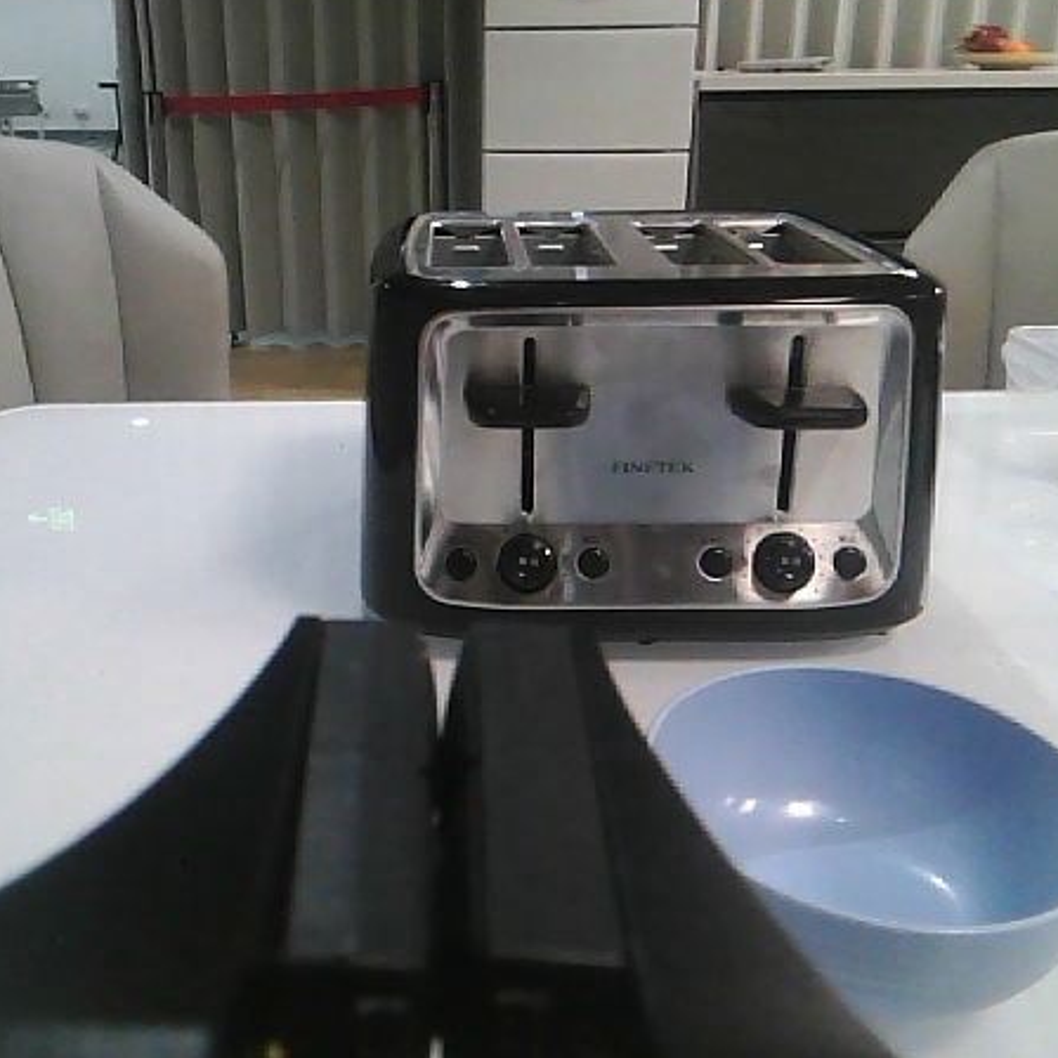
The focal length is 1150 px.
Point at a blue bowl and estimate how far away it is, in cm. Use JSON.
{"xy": [929, 848], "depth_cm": 38.9}
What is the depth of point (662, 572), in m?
0.522
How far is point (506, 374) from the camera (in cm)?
50.0
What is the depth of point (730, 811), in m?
0.400
